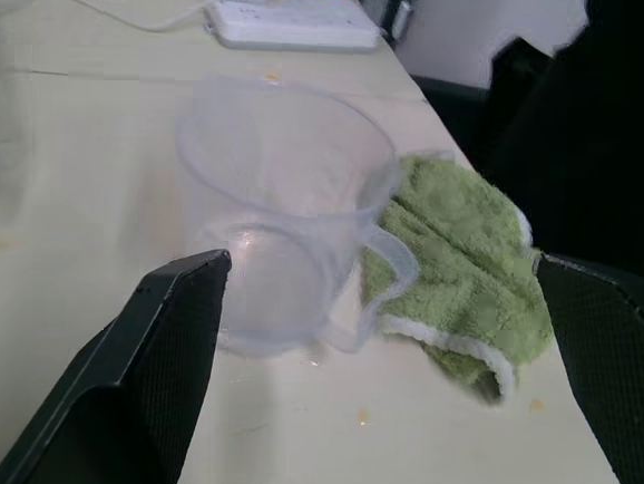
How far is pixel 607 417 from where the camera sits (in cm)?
7.5

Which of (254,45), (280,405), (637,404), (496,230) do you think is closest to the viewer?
(637,404)

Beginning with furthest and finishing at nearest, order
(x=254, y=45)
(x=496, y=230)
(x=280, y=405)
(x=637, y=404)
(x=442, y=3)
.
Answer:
(x=442, y=3) → (x=254, y=45) → (x=496, y=230) → (x=280, y=405) → (x=637, y=404)

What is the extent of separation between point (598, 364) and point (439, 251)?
7.82 inches

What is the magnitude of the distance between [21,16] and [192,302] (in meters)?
0.450

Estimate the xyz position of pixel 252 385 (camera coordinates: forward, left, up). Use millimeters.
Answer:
(218, 35, -71)

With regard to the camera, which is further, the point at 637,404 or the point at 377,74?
the point at 377,74

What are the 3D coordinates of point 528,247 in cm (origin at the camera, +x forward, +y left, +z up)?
(30.4, -14.3, -0.3)

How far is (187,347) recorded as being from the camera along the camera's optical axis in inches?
2.96

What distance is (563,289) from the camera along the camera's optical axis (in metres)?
0.091

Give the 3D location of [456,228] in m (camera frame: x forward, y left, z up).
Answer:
(0.294, -0.090, 0.009)

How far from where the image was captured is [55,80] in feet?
1.091

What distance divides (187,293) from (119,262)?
0.187 m

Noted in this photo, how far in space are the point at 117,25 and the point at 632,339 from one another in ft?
1.587

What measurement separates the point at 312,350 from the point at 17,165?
0.215 meters

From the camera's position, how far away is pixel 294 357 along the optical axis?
235 millimetres

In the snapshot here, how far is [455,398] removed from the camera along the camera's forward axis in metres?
0.244

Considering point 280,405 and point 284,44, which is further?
point 284,44

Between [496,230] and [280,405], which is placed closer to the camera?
[280,405]

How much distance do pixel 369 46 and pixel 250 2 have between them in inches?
5.81

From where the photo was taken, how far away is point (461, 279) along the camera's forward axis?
26.6cm

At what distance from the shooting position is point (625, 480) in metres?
0.071

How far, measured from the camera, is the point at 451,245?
0.284 metres
